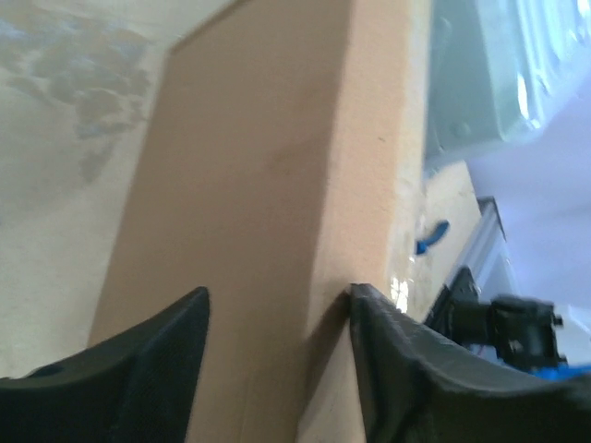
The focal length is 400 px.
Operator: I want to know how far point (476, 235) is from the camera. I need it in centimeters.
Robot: Close to 70.5 centimeters.
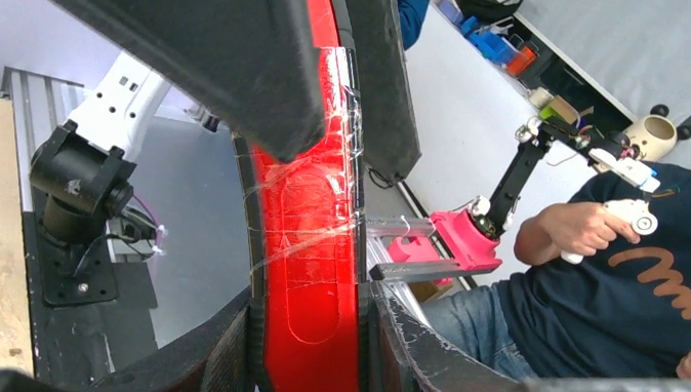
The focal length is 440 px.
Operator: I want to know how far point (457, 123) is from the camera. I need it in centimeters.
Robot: Close to 281.2 centimeters.
